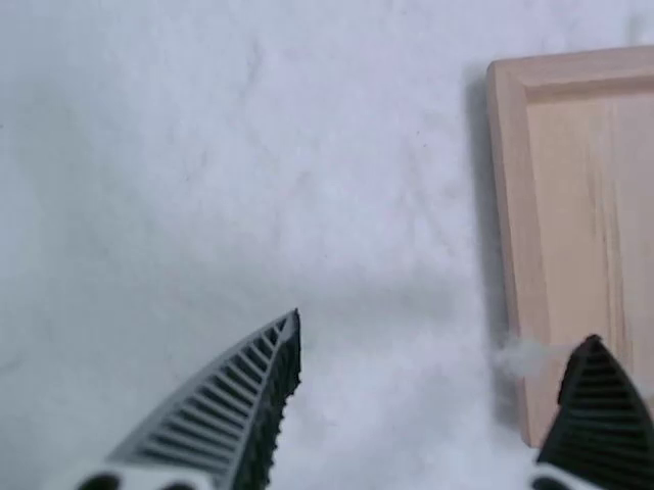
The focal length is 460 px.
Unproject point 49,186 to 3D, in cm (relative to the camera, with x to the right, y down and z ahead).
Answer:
(-9.2, -2.1, 15.4)

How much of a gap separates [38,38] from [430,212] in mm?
144

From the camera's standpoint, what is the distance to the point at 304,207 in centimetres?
14.8

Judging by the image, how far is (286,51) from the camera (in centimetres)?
14.9

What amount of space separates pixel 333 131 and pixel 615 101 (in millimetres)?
86

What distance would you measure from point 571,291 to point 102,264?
148mm

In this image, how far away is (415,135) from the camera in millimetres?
145

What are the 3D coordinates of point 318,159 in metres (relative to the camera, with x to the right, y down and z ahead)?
(-0.003, -0.029, 0.148)

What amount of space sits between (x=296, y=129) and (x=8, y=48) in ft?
0.340

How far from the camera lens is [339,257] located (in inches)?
5.76

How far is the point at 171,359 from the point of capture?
15.0 centimetres

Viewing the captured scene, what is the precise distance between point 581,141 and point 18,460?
208 millimetres

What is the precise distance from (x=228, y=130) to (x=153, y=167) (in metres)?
0.028

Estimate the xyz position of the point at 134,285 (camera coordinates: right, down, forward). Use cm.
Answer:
(-6.3, 1.2, 15.1)

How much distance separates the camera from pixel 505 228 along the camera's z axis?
0.454 ft

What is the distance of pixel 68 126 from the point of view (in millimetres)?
154

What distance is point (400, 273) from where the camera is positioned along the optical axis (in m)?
0.145

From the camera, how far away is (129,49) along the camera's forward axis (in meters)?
0.153
